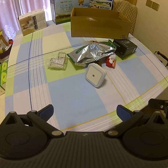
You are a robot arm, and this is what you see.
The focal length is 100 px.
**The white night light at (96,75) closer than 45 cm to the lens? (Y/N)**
Y

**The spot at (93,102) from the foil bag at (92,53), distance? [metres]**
0.187 m

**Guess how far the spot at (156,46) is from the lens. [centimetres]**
86.1 cm

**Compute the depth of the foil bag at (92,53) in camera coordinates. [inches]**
14.3 in

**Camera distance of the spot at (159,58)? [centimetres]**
73.5 cm

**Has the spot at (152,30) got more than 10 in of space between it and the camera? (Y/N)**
Y

